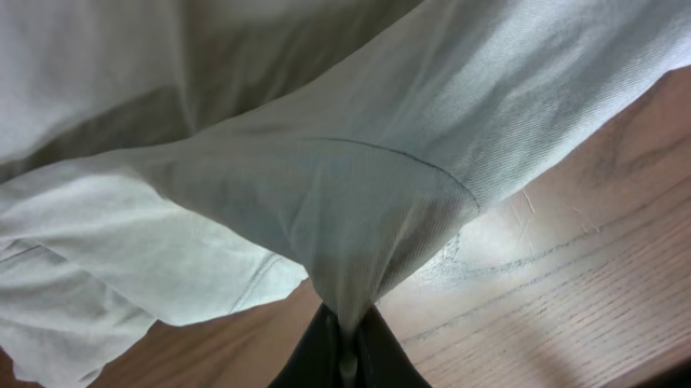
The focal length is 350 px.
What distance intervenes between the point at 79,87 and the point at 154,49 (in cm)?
4.0

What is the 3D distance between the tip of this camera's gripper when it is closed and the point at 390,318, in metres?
0.12

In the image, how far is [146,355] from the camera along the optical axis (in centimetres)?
21.1

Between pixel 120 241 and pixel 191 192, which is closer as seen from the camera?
pixel 191 192

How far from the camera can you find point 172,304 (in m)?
0.19

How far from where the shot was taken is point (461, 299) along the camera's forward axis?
8.05 inches

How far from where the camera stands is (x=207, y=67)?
0.16 metres

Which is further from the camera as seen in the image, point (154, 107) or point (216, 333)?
point (216, 333)

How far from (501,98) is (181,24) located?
14.5 cm

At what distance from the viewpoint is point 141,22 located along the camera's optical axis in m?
0.15

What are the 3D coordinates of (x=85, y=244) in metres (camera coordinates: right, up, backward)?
(-0.132, -0.025, -0.175)

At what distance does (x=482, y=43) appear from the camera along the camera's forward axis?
15.1cm

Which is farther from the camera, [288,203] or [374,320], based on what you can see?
[288,203]

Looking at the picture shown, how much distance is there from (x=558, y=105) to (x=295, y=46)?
123mm

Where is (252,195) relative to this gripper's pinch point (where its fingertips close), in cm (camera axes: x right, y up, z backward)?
(-4.2, 3.3, -6.0)

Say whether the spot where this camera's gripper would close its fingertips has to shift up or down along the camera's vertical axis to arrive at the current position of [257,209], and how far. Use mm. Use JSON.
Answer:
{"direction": "up", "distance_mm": 27}

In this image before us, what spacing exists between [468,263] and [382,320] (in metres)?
0.13

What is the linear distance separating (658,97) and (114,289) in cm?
29.0

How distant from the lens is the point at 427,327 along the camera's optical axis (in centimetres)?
21.0

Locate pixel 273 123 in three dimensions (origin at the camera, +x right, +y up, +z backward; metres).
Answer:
(-0.032, 0.031, -0.153)

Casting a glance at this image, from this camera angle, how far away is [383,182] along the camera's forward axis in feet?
0.53

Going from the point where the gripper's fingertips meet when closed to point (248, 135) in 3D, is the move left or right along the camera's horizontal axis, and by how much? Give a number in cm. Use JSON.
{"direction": "left", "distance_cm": 4.2}

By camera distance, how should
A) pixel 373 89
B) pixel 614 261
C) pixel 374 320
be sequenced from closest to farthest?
1. pixel 374 320
2. pixel 373 89
3. pixel 614 261

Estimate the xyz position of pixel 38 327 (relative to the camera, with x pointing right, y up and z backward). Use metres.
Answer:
(-0.167, -0.072, -0.187)

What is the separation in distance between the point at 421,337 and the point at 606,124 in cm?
15.4

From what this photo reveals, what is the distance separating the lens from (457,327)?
0.21 metres

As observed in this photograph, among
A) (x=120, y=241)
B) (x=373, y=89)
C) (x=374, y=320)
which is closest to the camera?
(x=374, y=320)
